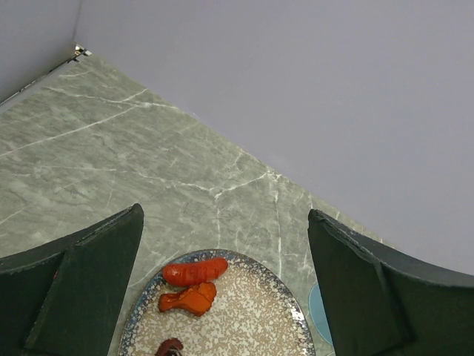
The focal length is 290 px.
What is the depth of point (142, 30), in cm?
50.7
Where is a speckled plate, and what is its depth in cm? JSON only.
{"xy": [255, 318], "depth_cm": 40.6}
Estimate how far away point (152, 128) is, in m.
0.513
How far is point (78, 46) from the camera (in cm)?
54.5
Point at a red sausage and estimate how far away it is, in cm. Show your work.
Location: (181, 274)
Edges: (194, 263), (197, 284)
Size in pixels = √((197 − 194)² + (284 − 263)²) = 21 px
Actual size ≈ 2.6 cm
Depth = focal length × actual size ÷ size in pixels = 290 × 2.6 ÷ 21 = 35.9 cm
